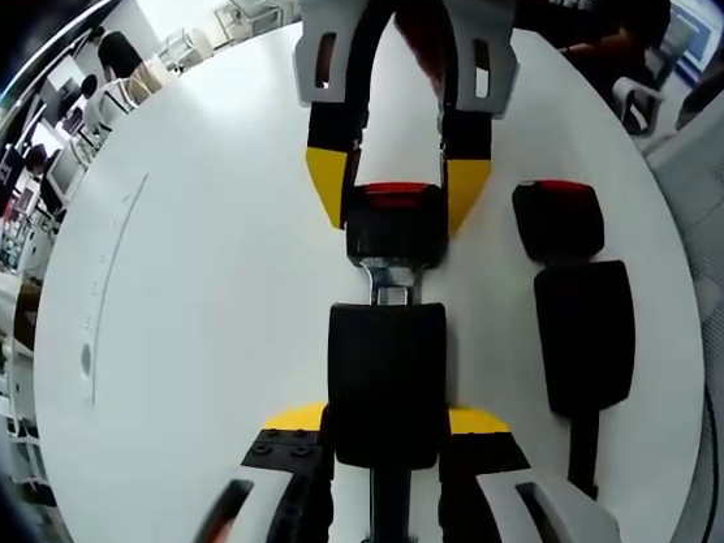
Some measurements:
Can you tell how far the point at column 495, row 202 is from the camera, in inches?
5.9 inches
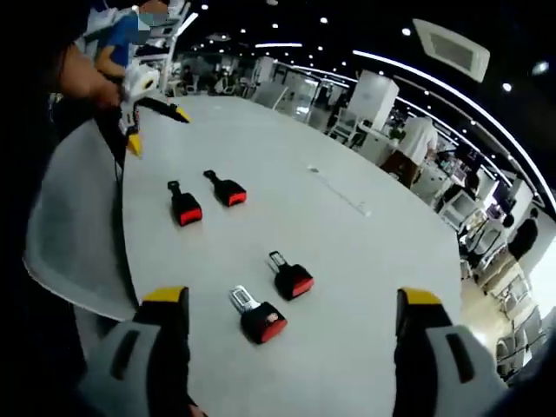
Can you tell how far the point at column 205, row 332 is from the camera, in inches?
7.2 inches
